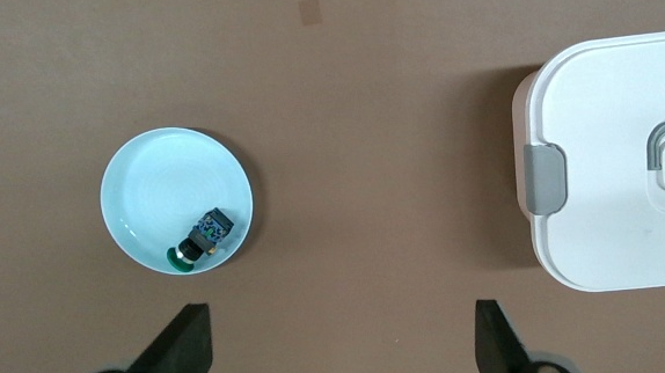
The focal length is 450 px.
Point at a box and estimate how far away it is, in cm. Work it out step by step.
Position in the image: (637, 173)
Endpoints: (625, 37), (638, 288)
Size in the image = √((638 - 625)² + (288 - 37)²) = 251 px
True size ≈ 23.2 cm
Distance from the camera = focal length · true size / size in the image = 450 · 23.2 / 251 = 41.6 cm
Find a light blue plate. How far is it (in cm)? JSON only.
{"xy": [145, 195], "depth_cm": 56.0}
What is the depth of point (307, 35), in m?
0.54
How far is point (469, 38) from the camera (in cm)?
53.8
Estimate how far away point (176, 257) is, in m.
0.55
